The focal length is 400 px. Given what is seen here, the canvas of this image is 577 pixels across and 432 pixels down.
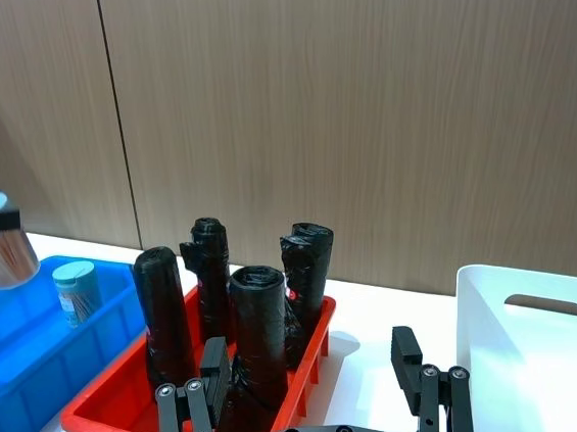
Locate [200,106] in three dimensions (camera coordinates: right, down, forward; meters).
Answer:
(-0.135, -0.169, 0.626)

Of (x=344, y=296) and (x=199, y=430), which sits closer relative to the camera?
(x=199, y=430)

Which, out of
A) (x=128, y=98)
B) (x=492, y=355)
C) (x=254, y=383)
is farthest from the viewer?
(x=128, y=98)

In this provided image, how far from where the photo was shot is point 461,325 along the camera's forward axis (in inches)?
17.30

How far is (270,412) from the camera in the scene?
372mm

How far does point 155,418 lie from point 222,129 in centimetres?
40.6

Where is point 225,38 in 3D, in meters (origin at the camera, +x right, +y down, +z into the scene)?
(-0.090, -0.254, 0.575)

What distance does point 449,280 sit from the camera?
59.4cm

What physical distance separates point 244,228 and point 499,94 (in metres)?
0.422

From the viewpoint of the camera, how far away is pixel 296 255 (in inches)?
16.63

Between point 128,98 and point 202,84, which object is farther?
point 128,98

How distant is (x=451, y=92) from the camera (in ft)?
1.633

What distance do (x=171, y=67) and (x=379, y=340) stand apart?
49.9cm

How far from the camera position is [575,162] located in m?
0.478

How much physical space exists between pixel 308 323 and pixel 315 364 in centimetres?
4.3

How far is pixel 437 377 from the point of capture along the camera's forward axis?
0.136 m

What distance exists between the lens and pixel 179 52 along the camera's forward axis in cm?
60.7

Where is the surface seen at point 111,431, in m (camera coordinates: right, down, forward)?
(-0.134, 0.163, 0.305)

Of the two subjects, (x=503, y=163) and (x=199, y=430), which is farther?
(x=503, y=163)

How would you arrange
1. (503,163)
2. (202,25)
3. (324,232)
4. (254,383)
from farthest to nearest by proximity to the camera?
(202,25)
(503,163)
(324,232)
(254,383)

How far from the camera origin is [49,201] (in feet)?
2.640

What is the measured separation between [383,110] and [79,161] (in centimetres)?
55.3

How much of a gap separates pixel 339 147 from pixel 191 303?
29.2 cm
